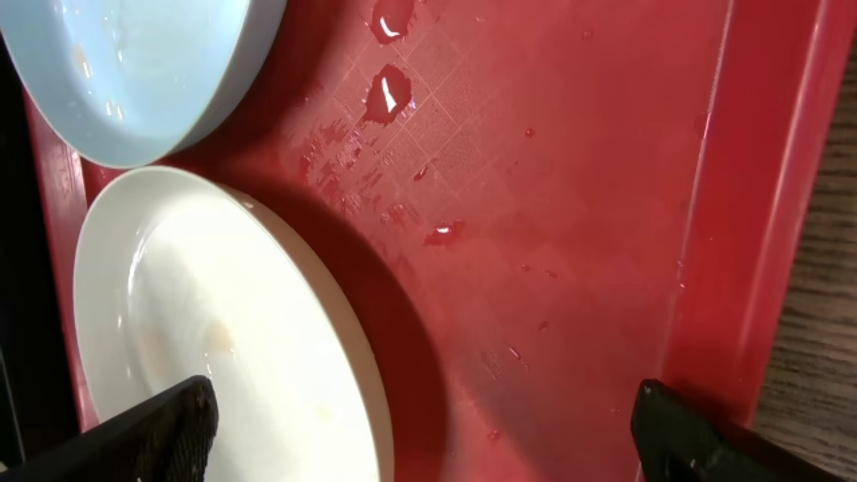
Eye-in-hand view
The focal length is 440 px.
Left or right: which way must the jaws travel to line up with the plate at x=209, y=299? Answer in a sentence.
Horizontally, the plate at x=209, y=299 is offset from the gripper to the left.
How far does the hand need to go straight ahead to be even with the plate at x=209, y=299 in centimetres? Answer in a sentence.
The forward distance from the fingertips along the tool axis to the plate at x=209, y=299 is 8.0 cm.
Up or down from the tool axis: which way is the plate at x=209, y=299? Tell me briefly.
Shift down.
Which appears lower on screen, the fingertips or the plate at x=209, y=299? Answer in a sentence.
The fingertips are lower in the photo.
